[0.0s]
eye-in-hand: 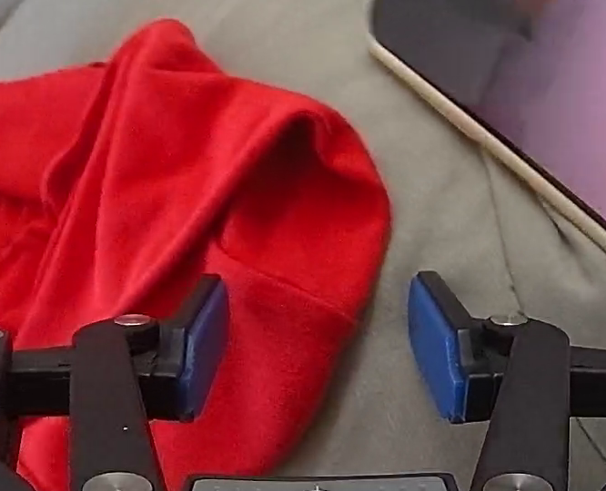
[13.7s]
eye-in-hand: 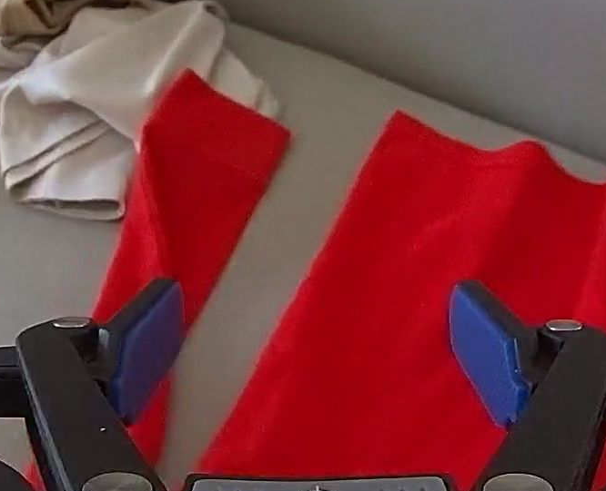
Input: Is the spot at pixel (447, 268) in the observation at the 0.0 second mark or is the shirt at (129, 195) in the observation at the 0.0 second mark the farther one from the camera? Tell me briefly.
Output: That's the shirt at (129, 195) in the observation at the 0.0 second mark.
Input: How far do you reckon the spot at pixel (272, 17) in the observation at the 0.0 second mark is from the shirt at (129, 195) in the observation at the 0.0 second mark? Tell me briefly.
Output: Close to 10.1 cm.
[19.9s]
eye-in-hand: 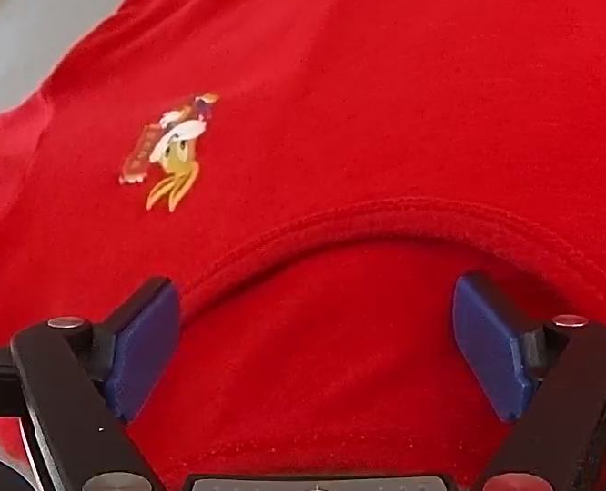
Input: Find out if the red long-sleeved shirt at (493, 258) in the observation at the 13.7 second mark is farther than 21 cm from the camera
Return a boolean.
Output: true
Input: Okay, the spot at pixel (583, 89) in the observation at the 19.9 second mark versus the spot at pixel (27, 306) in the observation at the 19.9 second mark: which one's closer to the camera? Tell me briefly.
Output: The spot at pixel (583, 89) in the observation at the 19.9 second mark, I think.
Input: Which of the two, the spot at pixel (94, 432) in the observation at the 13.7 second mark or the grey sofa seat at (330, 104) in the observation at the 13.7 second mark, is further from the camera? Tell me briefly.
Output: It's the grey sofa seat at (330, 104) in the observation at the 13.7 second mark.
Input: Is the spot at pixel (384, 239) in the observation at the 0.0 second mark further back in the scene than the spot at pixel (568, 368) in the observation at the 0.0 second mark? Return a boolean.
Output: true
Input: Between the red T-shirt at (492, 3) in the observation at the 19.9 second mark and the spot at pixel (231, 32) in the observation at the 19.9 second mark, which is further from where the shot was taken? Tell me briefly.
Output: The spot at pixel (231, 32) in the observation at the 19.9 second mark, it's more distant.
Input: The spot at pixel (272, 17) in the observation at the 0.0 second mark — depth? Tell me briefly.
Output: Roughly 25.5 cm.
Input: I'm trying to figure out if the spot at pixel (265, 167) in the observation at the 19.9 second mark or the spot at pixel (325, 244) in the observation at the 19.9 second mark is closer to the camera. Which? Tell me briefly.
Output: It's the spot at pixel (325, 244) in the observation at the 19.9 second mark.
